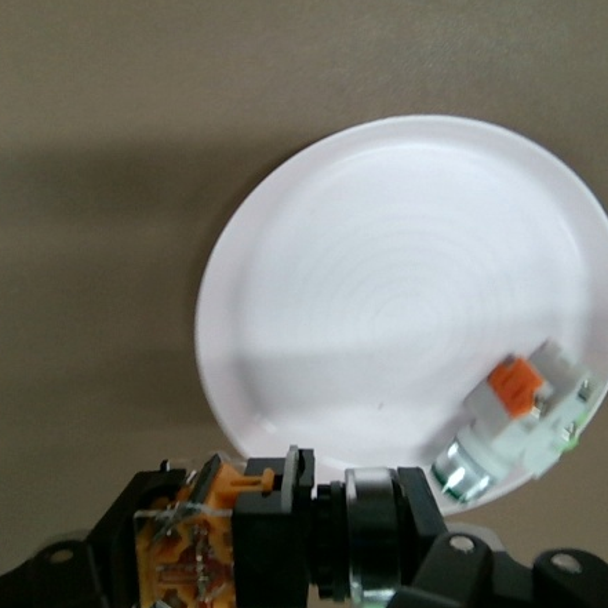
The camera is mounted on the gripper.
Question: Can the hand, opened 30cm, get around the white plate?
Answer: yep

